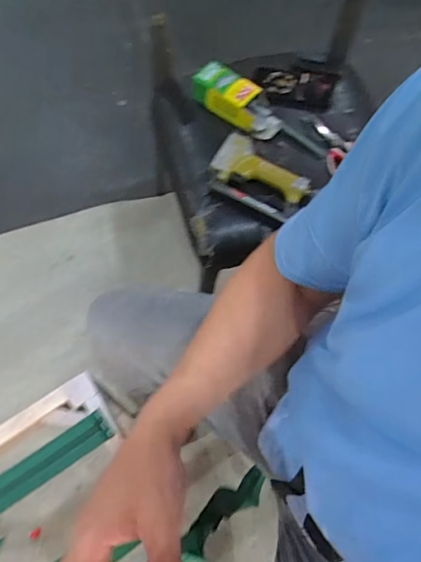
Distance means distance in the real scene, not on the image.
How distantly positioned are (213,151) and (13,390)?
753 mm

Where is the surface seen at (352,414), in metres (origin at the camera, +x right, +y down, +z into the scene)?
(0.103, 0.097, 0.311)

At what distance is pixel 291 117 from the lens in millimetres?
847

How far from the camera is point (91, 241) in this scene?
125.3 centimetres

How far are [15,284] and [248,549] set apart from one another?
34.04 inches

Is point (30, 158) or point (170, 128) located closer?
point (170, 128)

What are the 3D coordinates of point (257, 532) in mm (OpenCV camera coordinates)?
(103, 555, 945)

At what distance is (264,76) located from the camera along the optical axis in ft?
2.94

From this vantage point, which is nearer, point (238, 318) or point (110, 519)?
point (110, 519)

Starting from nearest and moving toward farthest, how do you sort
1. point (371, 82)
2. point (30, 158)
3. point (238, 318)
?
1. point (238, 318)
2. point (30, 158)
3. point (371, 82)

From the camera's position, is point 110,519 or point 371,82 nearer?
point 110,519

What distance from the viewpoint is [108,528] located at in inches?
12.46

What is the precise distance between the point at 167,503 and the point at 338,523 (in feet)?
0.45

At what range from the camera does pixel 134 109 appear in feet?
4.88

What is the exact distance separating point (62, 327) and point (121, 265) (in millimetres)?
245

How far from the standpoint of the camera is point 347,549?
1.090ft

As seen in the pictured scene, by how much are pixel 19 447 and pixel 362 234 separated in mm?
565

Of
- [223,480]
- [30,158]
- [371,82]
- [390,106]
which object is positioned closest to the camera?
[390,106]

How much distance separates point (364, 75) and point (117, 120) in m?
1.05

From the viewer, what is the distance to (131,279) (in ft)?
4.07

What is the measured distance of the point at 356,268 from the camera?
31.7cm

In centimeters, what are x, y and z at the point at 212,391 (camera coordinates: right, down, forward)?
(0.2, 10.1, 39.0)

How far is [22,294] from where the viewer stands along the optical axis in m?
1.15
